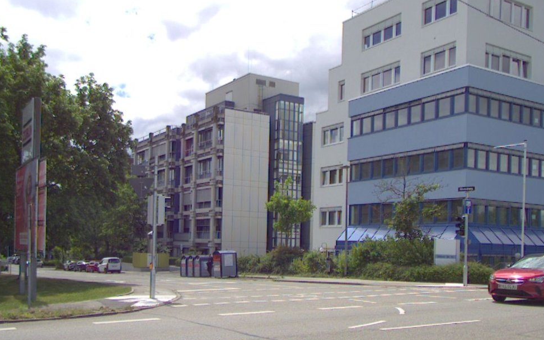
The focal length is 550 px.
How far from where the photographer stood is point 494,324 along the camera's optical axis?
36.5 feet

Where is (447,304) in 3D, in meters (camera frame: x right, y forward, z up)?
(4.40, 14.41, -3.31)

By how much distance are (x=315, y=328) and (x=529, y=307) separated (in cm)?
697

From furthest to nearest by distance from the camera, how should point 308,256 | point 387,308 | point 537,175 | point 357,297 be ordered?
point 537,175, point 308,256, point 357,297, point 387,308

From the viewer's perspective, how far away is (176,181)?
2958 inches

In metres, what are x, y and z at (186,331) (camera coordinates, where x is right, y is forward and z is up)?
(-1.45, 9.04, -2.62)

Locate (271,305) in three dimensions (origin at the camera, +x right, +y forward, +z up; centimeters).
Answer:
(-1, 1343, -320)

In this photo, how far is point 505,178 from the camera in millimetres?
42848

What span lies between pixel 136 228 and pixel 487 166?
163 ft

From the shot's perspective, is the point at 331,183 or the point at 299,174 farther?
the point at 299,174

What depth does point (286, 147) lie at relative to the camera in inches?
2763

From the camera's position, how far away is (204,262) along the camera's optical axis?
4219 cm

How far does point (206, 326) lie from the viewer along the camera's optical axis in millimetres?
9957

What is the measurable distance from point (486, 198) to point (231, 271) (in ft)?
61.8

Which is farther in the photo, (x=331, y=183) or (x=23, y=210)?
(x=331, y=183)

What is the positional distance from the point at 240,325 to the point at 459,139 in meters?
33.7

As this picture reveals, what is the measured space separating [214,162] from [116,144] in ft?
120

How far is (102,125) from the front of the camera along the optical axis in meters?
27.3

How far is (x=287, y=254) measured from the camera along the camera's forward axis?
3988 cm

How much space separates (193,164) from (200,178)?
1.88 metres

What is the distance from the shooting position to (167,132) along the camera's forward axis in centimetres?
7599

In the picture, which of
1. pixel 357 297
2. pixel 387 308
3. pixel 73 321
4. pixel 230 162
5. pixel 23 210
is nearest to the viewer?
pixel 73 321
